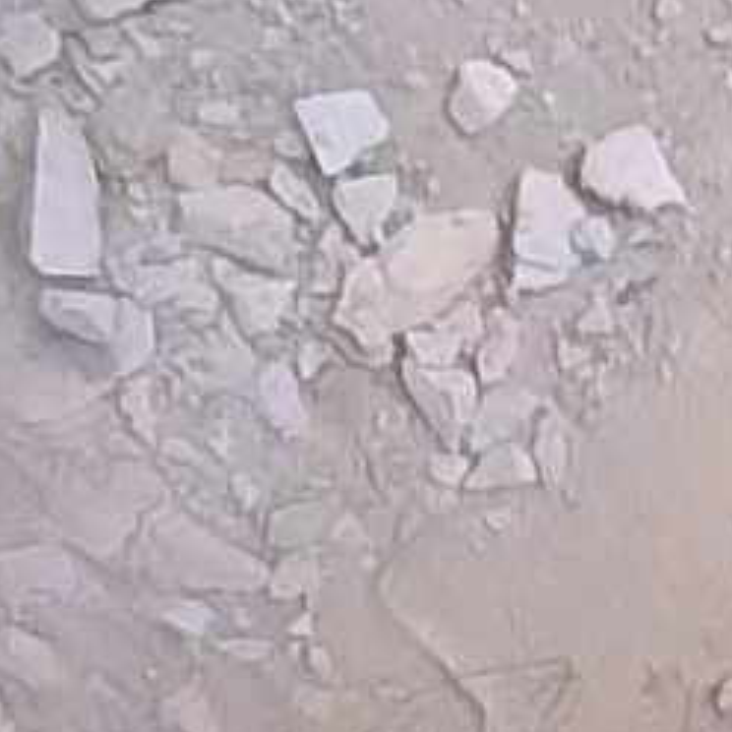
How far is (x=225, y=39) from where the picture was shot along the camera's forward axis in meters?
0.692

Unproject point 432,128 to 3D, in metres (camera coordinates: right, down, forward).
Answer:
(0.027, -0.094, 0.687)

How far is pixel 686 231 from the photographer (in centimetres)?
67.1

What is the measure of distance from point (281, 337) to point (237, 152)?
76 mm

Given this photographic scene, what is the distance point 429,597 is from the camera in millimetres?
682

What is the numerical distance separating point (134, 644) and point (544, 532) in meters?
0.178

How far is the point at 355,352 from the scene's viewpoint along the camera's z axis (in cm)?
68.2

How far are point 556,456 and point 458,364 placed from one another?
0.178 feet

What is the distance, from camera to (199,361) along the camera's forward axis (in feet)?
2.270

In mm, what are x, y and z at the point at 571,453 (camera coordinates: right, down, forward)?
(83, 35, 679)

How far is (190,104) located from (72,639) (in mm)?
225

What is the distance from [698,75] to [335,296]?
167 millimetres

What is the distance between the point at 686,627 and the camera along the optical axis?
2.217 ft

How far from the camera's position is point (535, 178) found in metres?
0.671

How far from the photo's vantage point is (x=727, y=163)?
26.38 inches

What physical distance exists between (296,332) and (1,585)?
166mm

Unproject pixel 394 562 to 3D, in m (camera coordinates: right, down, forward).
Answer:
(0.011, 0.080, 0.682)

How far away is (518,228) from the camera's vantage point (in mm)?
672
